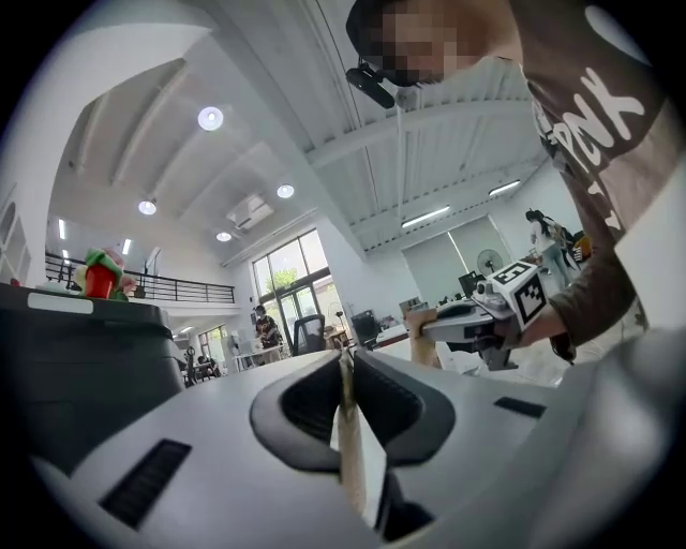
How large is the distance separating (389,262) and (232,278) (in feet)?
21.556

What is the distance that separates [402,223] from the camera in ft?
11.398

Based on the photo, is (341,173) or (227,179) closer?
(341,173)

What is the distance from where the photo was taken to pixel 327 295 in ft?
17.424

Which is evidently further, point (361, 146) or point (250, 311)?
point (250, 311)

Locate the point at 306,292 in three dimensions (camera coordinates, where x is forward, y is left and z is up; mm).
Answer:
(5479, 1351, -688)

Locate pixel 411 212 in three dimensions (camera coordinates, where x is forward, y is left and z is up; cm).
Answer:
(339.0, -149.1, 134.9)

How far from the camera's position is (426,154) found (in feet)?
6.578

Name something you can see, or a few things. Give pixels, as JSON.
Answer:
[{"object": "flat tan toothbrush pack", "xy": [346, 429]}]

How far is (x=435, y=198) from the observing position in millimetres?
3125

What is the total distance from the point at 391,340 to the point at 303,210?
5163 mm

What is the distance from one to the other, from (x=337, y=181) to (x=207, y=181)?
4.781 metres

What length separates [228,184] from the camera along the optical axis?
4.240m

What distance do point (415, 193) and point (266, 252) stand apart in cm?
556.5

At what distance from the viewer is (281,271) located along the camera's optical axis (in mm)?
5812

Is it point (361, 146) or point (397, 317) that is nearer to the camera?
point (361, 146)

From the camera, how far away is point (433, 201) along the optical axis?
3.164 meters

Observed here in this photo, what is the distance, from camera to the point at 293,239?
589.1 cm
